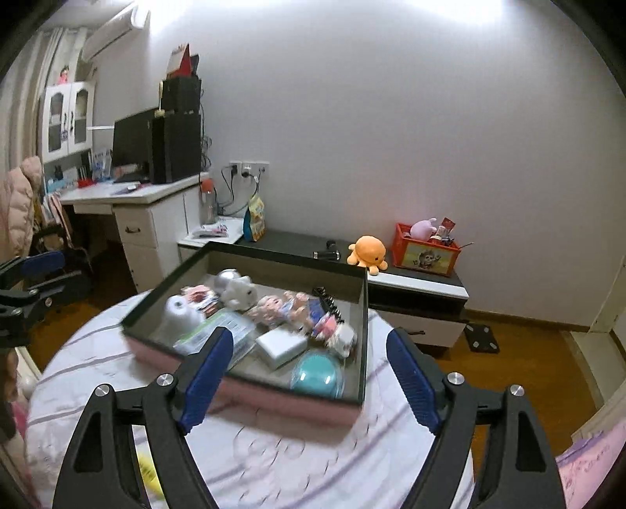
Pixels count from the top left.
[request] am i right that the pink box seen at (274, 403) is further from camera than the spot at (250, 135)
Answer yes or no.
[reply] No
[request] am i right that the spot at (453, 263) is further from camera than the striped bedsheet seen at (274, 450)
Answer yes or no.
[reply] Yes
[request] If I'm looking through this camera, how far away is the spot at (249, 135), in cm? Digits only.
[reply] 113.7
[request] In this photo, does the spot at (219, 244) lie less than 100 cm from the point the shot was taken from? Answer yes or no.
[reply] Yes
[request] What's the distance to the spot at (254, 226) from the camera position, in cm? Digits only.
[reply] 121.9
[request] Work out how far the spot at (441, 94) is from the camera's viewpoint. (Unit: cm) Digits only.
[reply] 83.2
